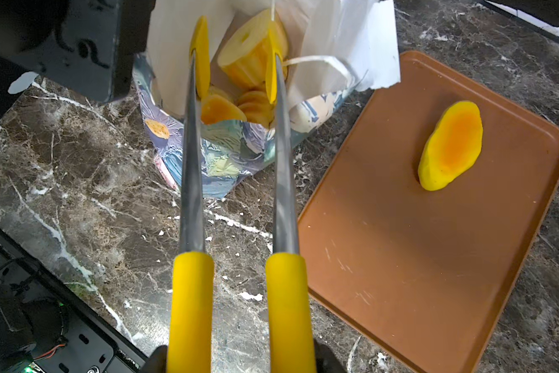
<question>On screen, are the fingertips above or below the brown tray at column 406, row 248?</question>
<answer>below</answer>
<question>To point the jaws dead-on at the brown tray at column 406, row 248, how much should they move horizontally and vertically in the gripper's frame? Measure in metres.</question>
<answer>0.225 m to the right, then 0.145 m down</answer>
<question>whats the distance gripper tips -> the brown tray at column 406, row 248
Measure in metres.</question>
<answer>0.368 m</answer>
